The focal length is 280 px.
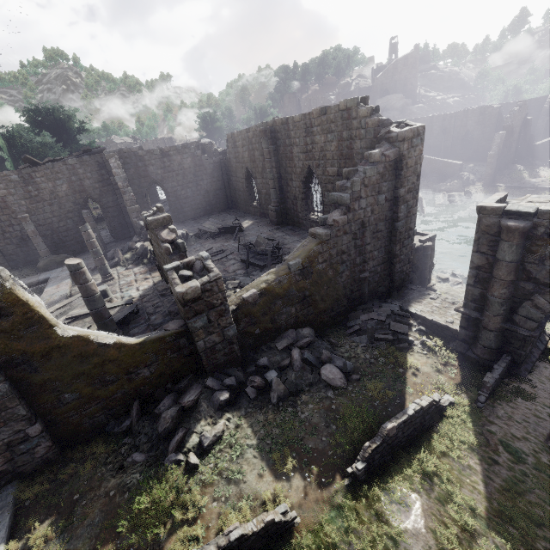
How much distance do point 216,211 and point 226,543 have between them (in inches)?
1032

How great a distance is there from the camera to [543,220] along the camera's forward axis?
290 inches

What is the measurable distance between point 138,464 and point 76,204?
866 inches

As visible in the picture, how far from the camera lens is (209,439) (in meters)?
7.41

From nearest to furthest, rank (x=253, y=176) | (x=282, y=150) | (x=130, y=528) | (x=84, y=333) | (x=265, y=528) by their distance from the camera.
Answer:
(x=265, y=528), (x=130, y=528), (x=84, y=333), (x=282, y=150), (x=253, y=176)

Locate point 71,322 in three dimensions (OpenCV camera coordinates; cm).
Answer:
(-844, 198, 1141)

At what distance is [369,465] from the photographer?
6.53m

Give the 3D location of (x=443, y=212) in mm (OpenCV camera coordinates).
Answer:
(20161, -7477, 33000)

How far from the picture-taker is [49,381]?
709cm

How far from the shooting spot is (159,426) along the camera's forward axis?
7.70m

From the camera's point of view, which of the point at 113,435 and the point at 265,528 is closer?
the point at 265,528

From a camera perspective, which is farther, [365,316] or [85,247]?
[85,247]

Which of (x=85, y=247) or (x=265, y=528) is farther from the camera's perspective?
(x=85, y=247)

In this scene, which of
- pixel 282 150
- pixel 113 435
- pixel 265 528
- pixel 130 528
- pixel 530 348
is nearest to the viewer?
pixel 265 528

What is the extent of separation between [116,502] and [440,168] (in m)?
45.9

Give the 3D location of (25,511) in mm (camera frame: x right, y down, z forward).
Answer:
(-5954, 5647, 6559)

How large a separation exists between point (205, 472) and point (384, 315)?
892 cm

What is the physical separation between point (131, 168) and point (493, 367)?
26716 millimetres

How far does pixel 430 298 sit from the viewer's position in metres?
12.8

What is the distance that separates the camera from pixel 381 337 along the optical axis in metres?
11.1

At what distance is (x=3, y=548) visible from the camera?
5.83 m

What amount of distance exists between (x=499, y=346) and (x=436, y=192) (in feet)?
108

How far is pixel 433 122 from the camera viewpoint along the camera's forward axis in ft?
148
